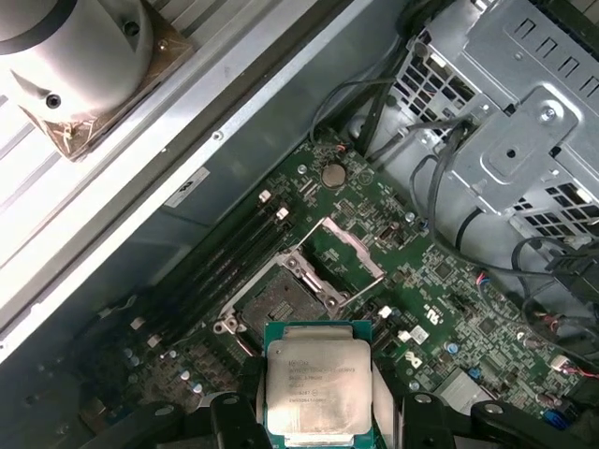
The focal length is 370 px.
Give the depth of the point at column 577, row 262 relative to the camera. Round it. In this image, the depth of the point at column 577, row 262 is roughly 25 cm.
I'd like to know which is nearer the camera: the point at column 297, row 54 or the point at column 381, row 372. From the camera's viewpoint, the closer of the point at column 297, row 54 and the point at column 381, row 372 is the point at column 381, row 372.
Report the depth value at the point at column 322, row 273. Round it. In this image, the depth of the point at column 322, row 273 is roughly 32 cm.
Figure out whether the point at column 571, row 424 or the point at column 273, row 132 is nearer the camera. When the point at column 273, row 132 and the point at column 571, row 424 are compared by distance to the camera, the closer is the point at column 273, row 132.
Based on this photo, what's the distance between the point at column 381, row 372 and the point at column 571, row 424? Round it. The distance separating the point at column 381, row 372 and the point at column 571, row 424 is roughly 27 cm.
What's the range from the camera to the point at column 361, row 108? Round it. The camera's distance to the point at column 361, row 108 comes out to 34 cm.
